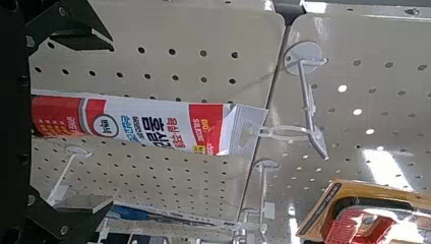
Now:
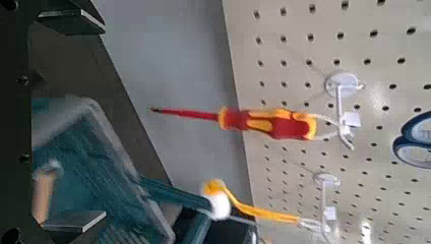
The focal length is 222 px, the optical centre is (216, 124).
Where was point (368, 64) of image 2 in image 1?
[85, 142]
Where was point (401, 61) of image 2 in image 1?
[104, 142]
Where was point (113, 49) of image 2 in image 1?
out of view
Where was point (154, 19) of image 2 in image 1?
out of view
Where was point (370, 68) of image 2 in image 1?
[88, 144]
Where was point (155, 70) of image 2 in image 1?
out of view
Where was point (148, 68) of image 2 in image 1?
out of view
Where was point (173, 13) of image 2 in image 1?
out of view
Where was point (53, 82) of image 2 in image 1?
out of view
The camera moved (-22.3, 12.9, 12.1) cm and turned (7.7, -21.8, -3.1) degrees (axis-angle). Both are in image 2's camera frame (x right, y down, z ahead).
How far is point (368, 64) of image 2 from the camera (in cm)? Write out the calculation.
In image 1: (85, 142)
Lens distortion: small
Corrected for the turn = (85, 142) rotated by (-7.7, 21.8, 3.1) degrees = (179, 164)
Disparity in x = 179 - 368 = -189 px
Pixels from centre = 179 - 216 = -37 px
Depth = (focal length * move right - pixels from centre * move ahead) / disparity = (222 * (-22.3) - (-37) * 12.1) / (-189) = (-4950.6 - (-447.7)) / (-189) = -4502.9 / (-189) = 23.8 cm
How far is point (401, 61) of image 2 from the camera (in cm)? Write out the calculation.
In image 1: (104, 142)
Lens distortion: small
Corrected for the turn = (104, 142) rotated by (-7.7, 21.8, 3.1) degrees = (194, 166)
Disparity in x = 194 - 401 = -207 px
Pixels from centre = 194 - 216 = -22 px
Depth = (focal length * move right - pixels from centre * move ahead) / disparity = (222 * (-22.3) - (-22) * 12.1) / (-207) = (-4950.6 - (-266.2)) / (-207) = -4684.4 / (-207) = 22.6 cm
